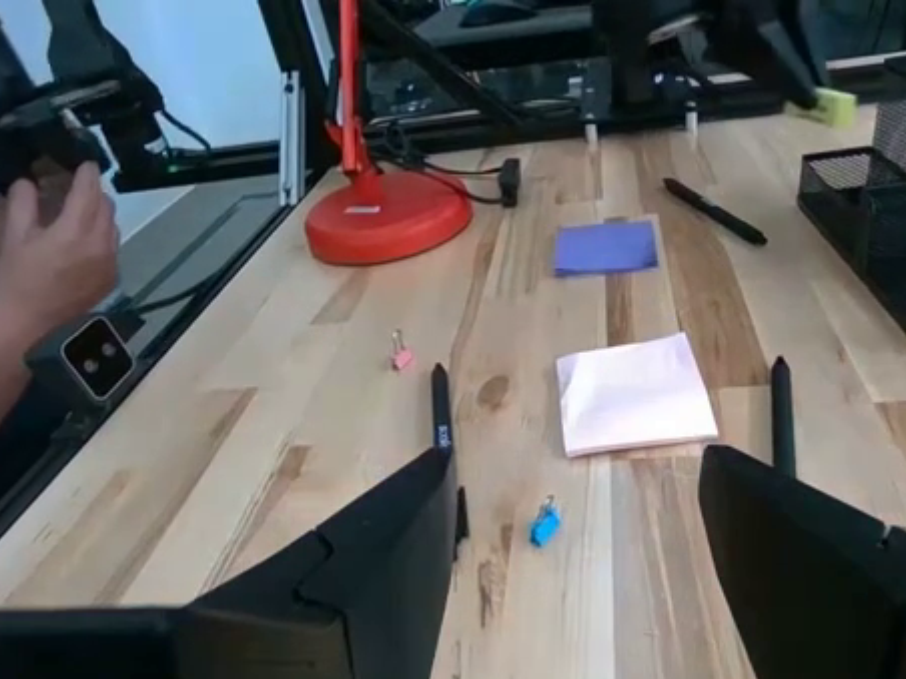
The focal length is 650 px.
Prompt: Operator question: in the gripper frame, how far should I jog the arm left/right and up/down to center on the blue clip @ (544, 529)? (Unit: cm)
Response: 0.6 cm to the left, then 11.6 cm down

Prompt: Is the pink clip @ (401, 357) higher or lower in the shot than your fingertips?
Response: Higher

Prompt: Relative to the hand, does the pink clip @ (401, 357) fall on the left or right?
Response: Left

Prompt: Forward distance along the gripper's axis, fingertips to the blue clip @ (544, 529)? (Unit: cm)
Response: 14.7 cm

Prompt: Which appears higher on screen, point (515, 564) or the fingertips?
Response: The fingertips

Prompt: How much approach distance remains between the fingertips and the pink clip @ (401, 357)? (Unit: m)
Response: 0.294 m

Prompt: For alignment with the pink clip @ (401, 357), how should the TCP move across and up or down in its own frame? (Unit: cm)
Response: 9.5 cm to the left, then 8.9 cm down

